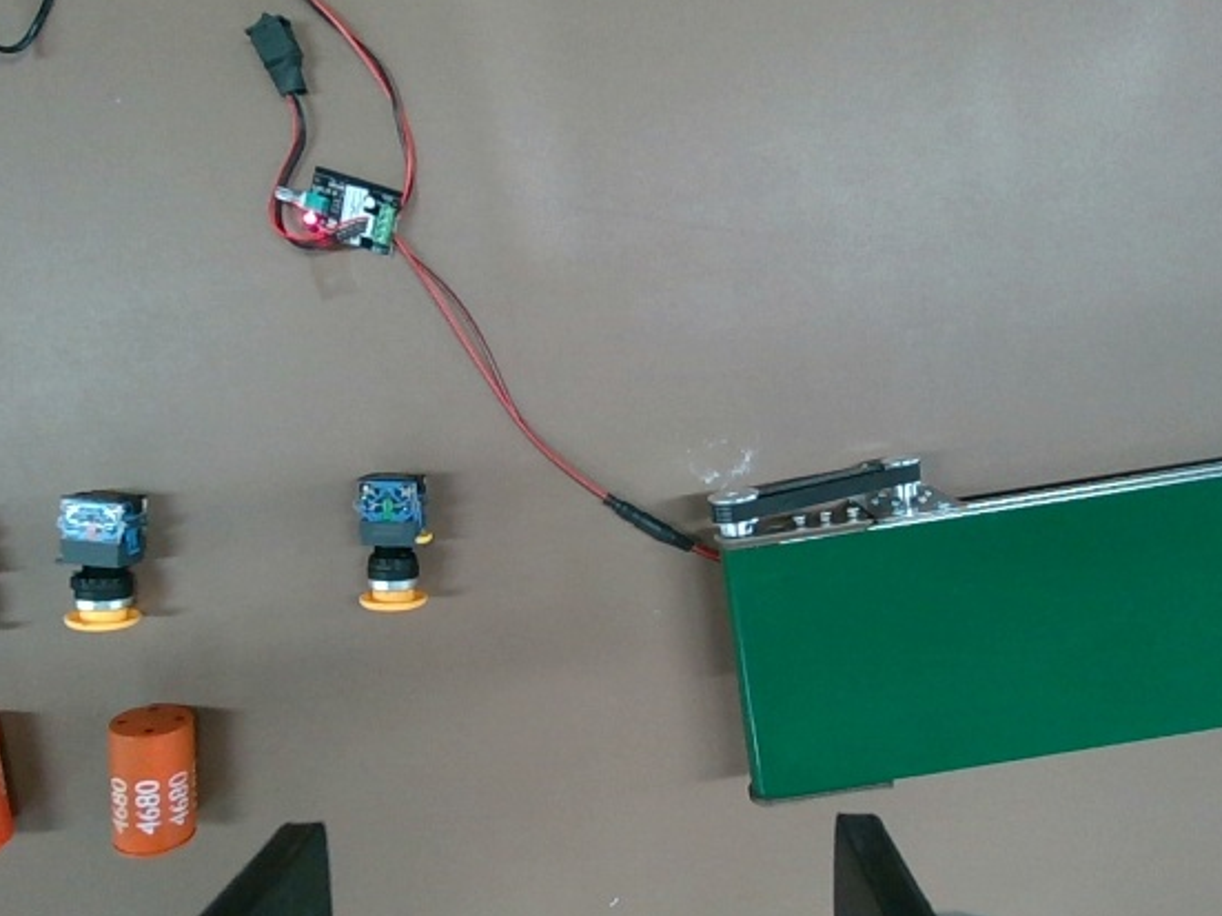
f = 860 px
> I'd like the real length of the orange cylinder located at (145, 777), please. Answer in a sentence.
That's around 8.8 cm.
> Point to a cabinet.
I don't see any cabinet in this image.
